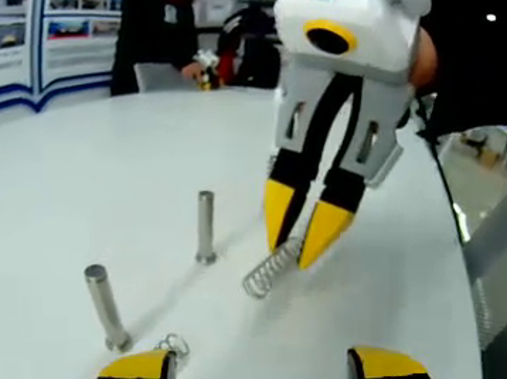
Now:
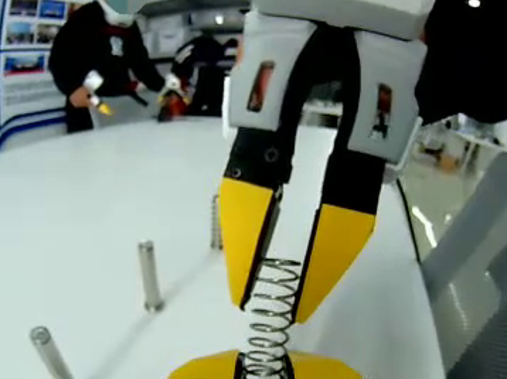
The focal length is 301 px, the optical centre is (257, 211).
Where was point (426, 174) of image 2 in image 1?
[467, 167]
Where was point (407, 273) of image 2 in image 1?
[449, 257]
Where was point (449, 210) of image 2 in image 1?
[485, 205]
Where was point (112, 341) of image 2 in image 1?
[162, 289]
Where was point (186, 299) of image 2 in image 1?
[238, 252]
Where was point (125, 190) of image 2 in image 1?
[175, 149]
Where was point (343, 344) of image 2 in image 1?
[388, 310]
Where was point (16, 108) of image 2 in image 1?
[59, 71]
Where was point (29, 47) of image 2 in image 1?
[73, 12]
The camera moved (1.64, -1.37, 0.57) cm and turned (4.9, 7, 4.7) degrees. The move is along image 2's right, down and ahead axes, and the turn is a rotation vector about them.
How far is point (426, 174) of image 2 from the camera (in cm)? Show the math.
In image 1: (467, 167)
Lens distortion: too large to triangulate
Estimated depth ≈ 377.8 cm
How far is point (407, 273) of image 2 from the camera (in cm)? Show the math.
In image 1: (449, 257)
Lens distortion: too large to triangulate
Estimated depth ≈ 28.9 cm
